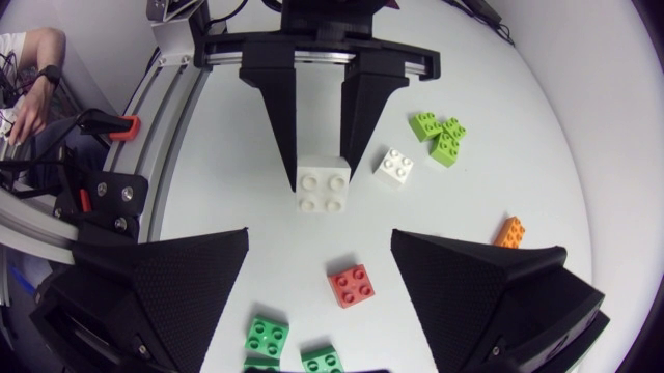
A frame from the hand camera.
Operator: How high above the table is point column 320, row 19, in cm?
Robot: It's 15.9 cm up.
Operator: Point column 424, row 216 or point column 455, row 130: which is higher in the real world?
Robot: Point column 455, row 130 is higher.
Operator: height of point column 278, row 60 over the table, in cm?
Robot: Its height is 14.0 cm.
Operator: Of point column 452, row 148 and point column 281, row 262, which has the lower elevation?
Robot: It's point column 281, row 262.
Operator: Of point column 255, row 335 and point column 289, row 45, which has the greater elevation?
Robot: It's point column 289, row 45.
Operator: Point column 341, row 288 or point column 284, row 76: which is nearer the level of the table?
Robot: It's point column 341, row 288.
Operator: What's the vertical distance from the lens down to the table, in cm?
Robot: It's 22.3 cm up.
